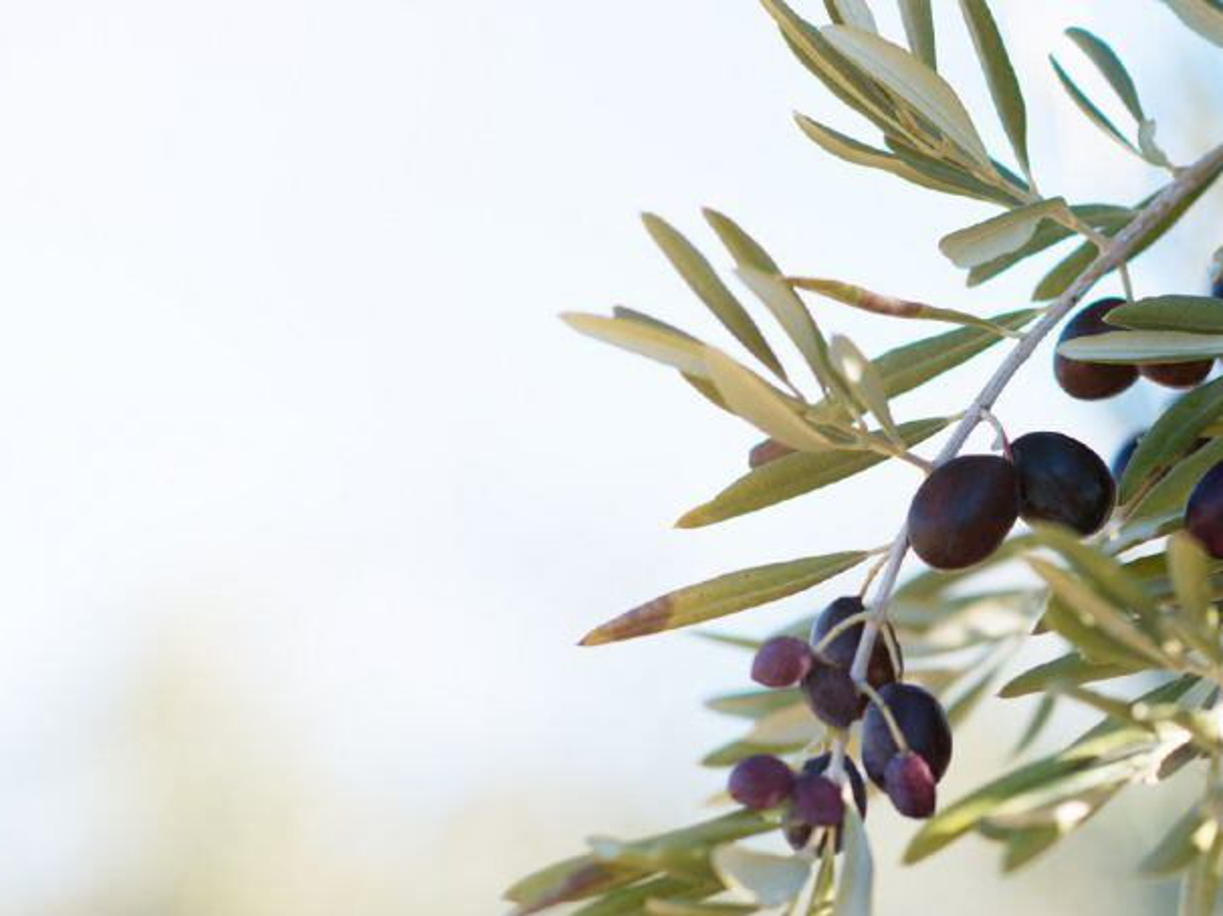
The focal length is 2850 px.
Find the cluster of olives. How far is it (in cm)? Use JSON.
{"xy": [840, 705], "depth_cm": 45.6}
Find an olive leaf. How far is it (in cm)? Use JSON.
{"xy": [723, 596], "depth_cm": 48.9}
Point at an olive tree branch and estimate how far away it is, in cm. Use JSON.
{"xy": [1050, 321], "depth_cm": 48.5}
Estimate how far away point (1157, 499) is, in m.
0.517
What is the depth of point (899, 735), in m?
0.450
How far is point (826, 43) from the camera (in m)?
0.505
